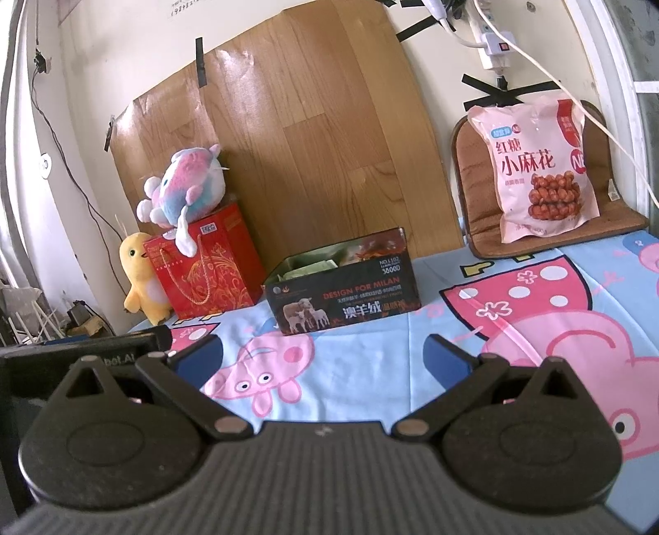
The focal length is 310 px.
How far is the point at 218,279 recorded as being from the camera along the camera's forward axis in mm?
563

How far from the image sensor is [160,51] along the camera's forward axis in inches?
19.83

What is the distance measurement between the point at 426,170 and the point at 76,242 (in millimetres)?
865

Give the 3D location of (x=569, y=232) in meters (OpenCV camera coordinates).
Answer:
(0.397, -0.052, 0.374)

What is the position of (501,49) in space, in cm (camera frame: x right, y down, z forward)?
(28.6, -34.5, 33.9)

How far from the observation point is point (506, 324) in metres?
0.278

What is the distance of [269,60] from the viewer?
47.3cm

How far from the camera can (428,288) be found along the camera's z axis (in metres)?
0.412

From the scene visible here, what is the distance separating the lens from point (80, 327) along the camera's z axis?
619 mm

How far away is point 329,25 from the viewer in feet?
1.387

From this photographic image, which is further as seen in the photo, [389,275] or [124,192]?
[124,192]

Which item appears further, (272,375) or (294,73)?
(294,73)

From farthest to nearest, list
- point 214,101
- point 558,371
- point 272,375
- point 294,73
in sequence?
1. point 214,101
2. point 294,73
3. point 272,375
4. point 558,371

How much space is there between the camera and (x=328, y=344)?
369 millimetres

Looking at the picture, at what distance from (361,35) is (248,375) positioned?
0.565m

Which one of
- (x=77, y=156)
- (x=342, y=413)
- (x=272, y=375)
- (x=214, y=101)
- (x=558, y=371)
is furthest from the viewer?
(x=77, y=156)

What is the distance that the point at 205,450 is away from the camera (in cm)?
4.8

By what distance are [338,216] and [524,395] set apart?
1.769 ft

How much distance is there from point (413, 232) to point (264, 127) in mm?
347

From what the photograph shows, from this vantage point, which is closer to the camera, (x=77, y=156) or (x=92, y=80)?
(x=92, y=80)

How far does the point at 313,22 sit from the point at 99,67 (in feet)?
2.022

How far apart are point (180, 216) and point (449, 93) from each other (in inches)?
20.52

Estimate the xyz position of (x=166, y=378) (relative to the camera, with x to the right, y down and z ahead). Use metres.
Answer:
(-0.042, 0.031, 0.071)
